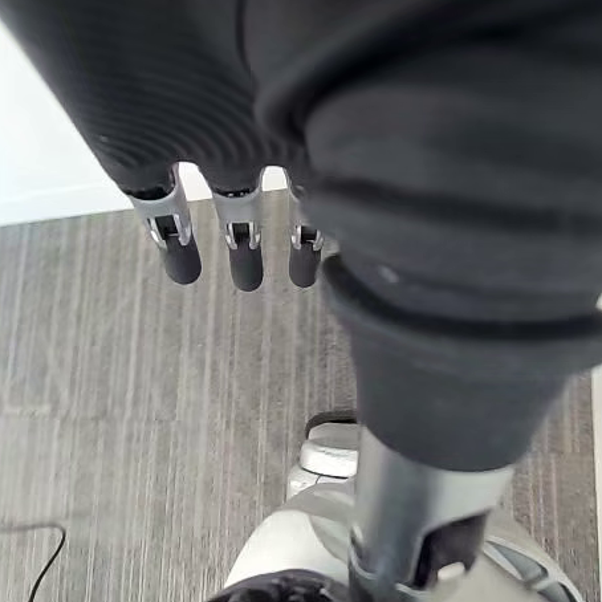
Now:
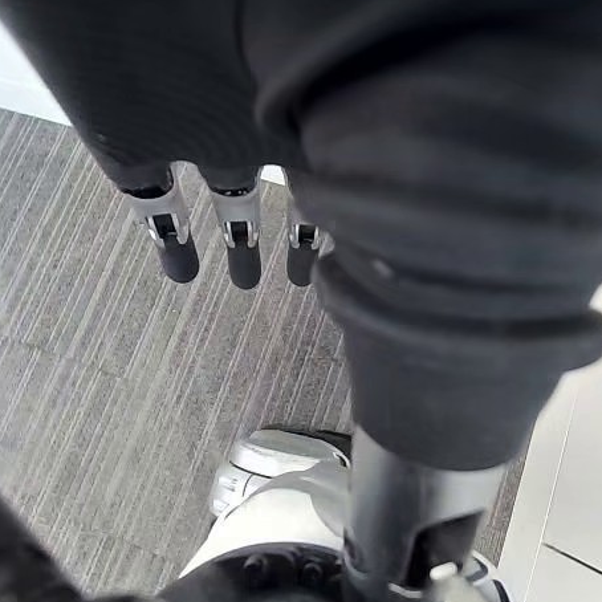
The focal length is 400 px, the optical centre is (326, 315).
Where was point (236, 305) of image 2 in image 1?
[251, 320]
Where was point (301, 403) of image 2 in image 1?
[338, 391]
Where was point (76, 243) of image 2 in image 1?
[104, 316]
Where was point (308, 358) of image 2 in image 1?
[331, 346]
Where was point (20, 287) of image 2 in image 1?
[72, 370]
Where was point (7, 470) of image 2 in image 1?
[110, 533]
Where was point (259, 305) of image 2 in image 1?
[271, 312]
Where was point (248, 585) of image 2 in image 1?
moved
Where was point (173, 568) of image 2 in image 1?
hidden
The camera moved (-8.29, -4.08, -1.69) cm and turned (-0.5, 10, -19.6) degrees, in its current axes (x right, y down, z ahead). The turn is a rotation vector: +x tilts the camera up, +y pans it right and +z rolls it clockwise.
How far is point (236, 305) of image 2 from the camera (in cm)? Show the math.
Match in image 1: (251, 320)
Lens distortion: small
Corrected for the turn = (251, 320) rotated by (0.5, -10, 19.6) degrees = (180, 278)
Shift in x = 180 - 236 = -56 px
Pixels from centre = 180 - 326 = -146 px
Depth = (focal length * move right - pixels from centre * move ahead) / shift = (400 * (-8.29) - (-146) * (-1.69)) / (-56) = (-3316 - 246.74) / (-56) = -3562.74 / (-56) = 63.6 cm
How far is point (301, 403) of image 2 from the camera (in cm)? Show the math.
Match in image 1: (338, 391)
Lens distortion: small
Corrected for the turn = (338, 391) rotated by (0.5, -10, 19.6) degrees = (243, 376)
Shift in x = 243 - 301 = -58 px
Pixels from centre = 243 - 326 = -83 px
Depth = (focal length * move right - pixels from centre * move ahead) / shift = (400 * (-8.29) - (-83) * (-1.69)) / (-58) = (-3316 - 140.27) / (-58) = -3456.27 / (-58) = 59.6 cm
